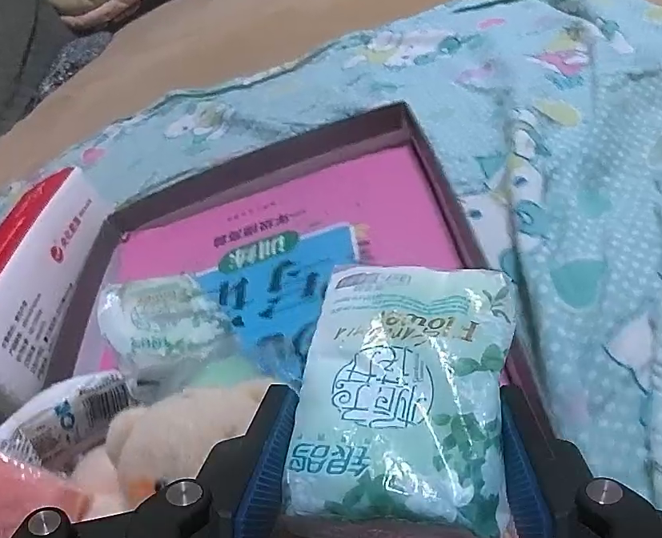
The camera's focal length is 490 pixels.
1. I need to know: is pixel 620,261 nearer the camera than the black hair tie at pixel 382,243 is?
I can't find the black hair tie in this picture.
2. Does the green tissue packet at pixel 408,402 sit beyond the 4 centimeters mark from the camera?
yep
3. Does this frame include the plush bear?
yep
